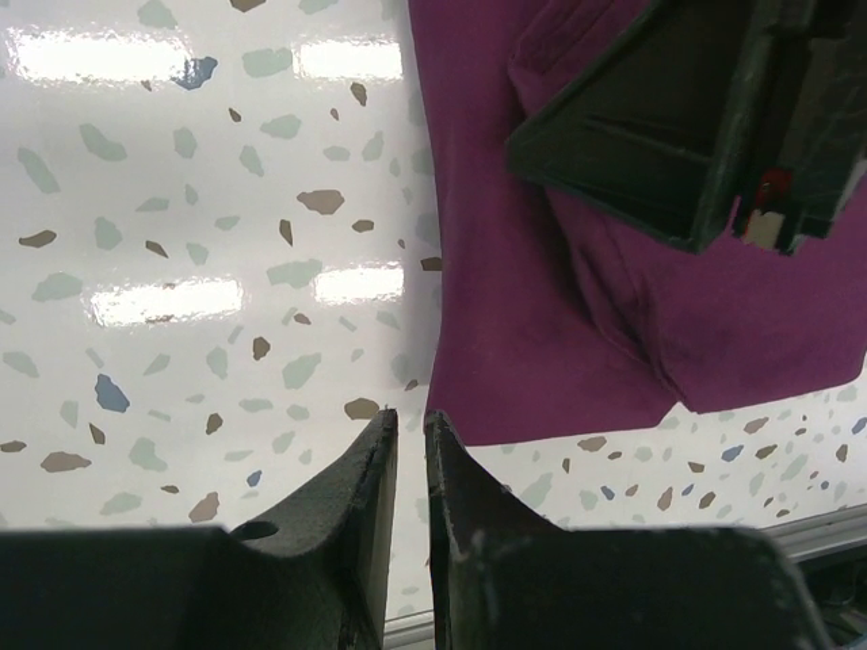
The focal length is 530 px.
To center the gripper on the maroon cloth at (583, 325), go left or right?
right
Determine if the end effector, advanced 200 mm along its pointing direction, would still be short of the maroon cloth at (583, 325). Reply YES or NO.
NO
